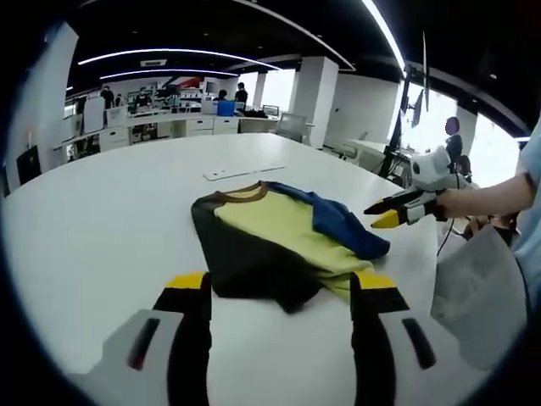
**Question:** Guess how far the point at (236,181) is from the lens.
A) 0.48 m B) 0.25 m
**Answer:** A)

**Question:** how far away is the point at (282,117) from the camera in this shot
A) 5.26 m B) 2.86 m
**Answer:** B)

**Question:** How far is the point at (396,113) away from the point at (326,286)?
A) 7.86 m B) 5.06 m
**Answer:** B)

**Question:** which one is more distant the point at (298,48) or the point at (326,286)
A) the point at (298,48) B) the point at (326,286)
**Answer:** A)

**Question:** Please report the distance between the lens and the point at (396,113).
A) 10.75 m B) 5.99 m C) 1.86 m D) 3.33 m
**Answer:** D)

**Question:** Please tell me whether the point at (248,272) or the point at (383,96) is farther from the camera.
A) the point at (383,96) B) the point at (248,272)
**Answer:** A)

